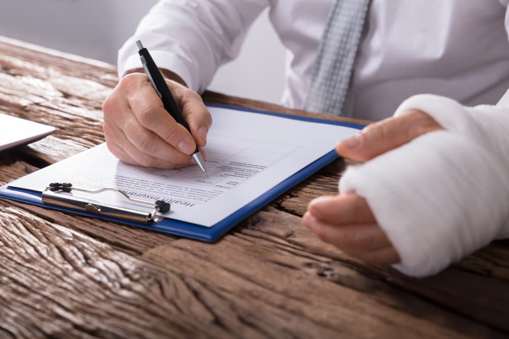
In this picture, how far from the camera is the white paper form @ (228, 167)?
Looks like 73.3 centimetres.

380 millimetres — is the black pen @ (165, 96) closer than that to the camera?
No

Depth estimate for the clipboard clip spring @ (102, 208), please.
Maybe 65.2 centimetres.

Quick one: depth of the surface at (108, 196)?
67.7 centimetres from the camera.

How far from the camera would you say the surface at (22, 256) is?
Depth: 60.5 centimetres.

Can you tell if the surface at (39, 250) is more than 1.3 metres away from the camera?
No

